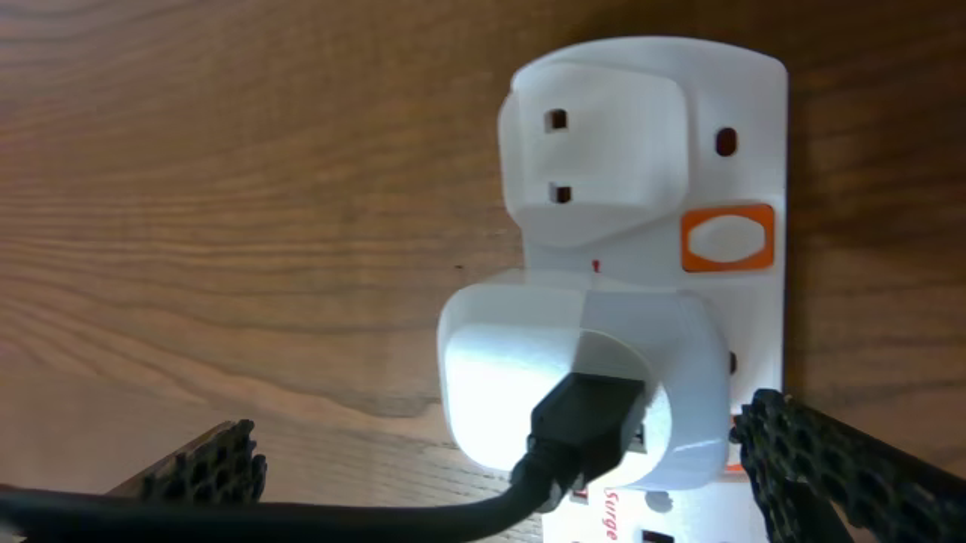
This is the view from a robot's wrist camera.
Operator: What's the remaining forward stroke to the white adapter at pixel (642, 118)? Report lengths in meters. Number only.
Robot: 0.049
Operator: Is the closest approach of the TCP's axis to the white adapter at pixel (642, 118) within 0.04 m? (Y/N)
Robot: N
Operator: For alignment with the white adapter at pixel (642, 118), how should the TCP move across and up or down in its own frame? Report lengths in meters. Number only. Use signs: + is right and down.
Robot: (0.039, -0.055)
